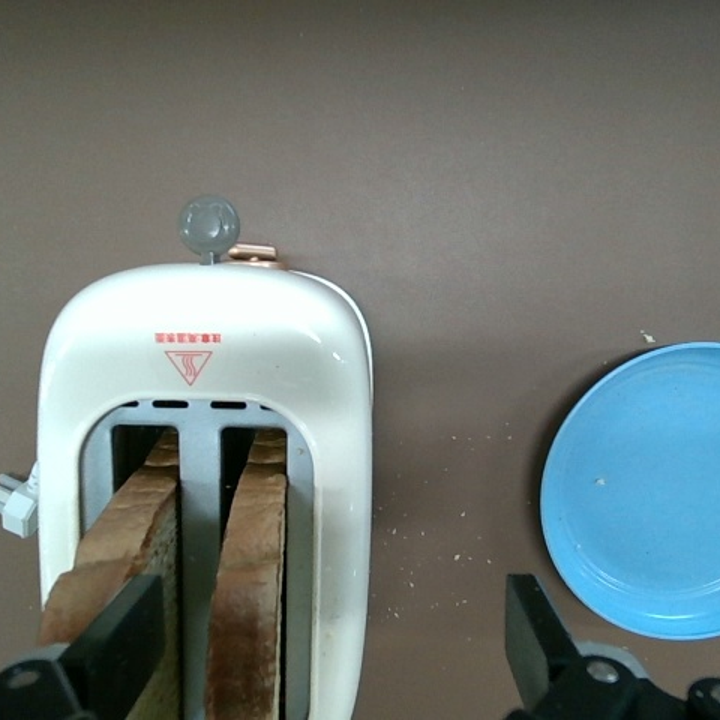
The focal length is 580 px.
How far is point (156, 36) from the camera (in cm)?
34.8
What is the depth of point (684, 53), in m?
0.360
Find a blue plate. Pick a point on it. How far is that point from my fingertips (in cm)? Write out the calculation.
Where the fingertips would meet: at (336, 586), depth ≈ 16.4 cm
Blue plate: at (692, 488), depth ≈ 39.0 cm
Forward = object depth - fingertip depth = 39.0 - 16.4 = 22.6 cm
Right of the fingertips ≈ 22.6 cm
Down from the fingertips ≈ 2.0 cm
Distance = √(forward² + right² + down²) = √(22.6² + 22.6² + 2.0²) = 32.0 cm
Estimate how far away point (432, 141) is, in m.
0.361
